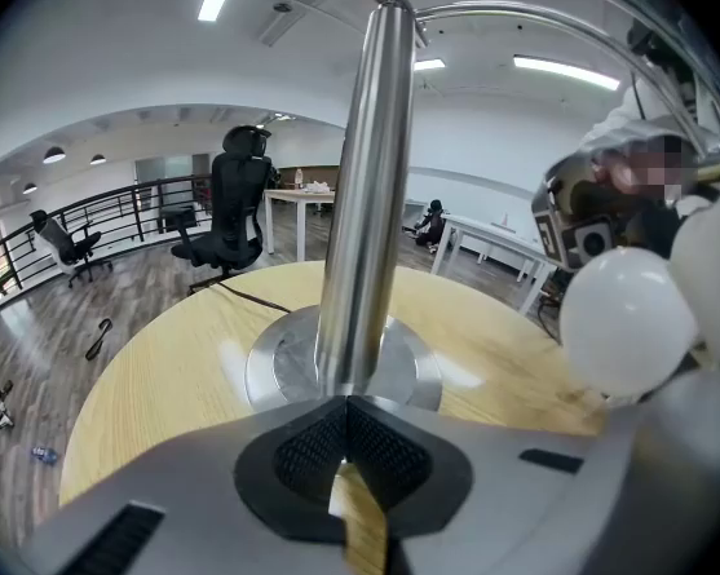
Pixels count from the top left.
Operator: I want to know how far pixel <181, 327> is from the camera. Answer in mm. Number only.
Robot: 171
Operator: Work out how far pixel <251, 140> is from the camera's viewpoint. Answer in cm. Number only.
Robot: 82.9
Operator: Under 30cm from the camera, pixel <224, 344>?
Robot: yes
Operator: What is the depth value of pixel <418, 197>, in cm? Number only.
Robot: 415.5
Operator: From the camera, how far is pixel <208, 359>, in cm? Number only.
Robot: 14.6
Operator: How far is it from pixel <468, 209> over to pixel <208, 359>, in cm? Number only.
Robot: 438.2
